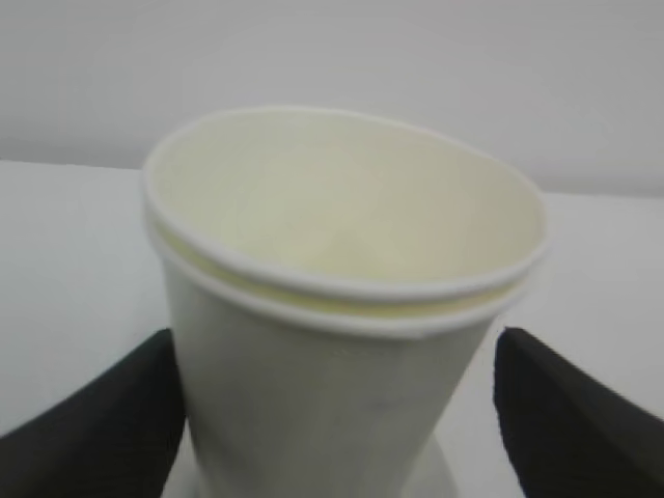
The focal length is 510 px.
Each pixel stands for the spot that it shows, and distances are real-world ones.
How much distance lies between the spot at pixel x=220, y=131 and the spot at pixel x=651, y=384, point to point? roughly 18.1 cm
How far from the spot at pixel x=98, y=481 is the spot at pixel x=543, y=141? roughly 31.7 cm
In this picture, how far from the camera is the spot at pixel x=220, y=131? roughly 10.6 cm
